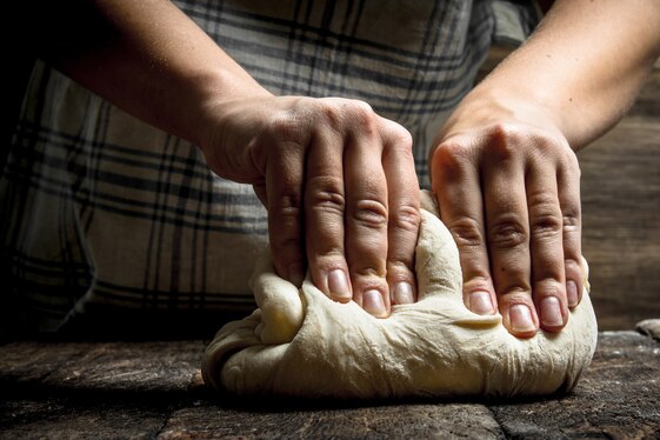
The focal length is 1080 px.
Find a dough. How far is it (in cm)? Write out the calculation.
Pixel: (393, 344)
Edge pixels: (213, 340), (594, 340)
Apparent size = 594 - 213 = 381 px
Real size: about 20.5 cm
Distance = focal length * real size / apparent size = 1080 * 20.5 / 381 = 58.1 cm
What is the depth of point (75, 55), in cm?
69.6
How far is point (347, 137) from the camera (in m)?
0.606
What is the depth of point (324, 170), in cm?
59.5
